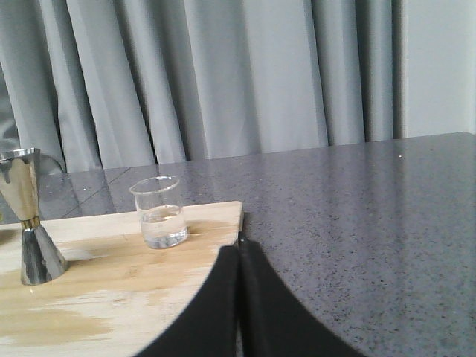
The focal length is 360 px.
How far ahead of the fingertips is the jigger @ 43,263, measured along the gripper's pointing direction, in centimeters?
Around 18.0 cm forward.
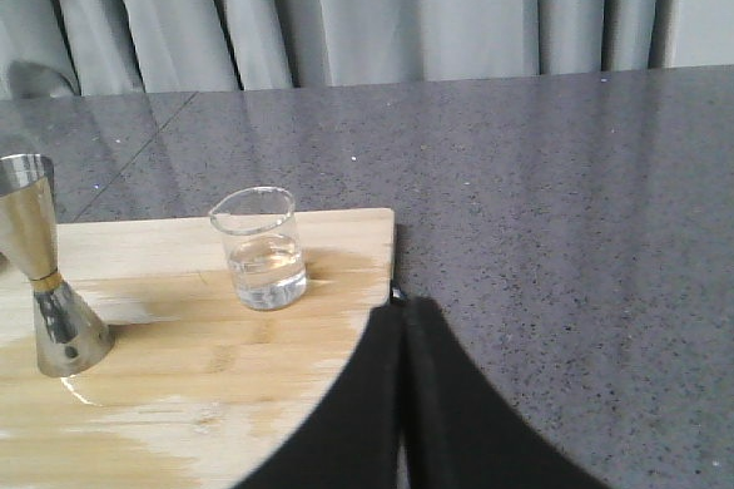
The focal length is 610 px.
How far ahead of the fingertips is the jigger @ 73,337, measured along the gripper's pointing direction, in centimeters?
Around 18.9 cm forward.
